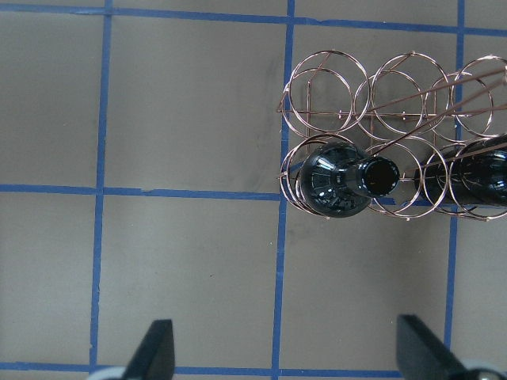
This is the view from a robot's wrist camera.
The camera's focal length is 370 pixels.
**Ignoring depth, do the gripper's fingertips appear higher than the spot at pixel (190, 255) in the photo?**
No.

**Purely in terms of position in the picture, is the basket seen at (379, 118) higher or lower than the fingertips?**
Higher.

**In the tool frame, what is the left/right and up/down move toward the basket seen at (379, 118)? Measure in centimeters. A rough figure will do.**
Right by 15 cm / up by 12 cm.

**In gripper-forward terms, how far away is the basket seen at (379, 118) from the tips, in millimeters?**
About 340 mm.

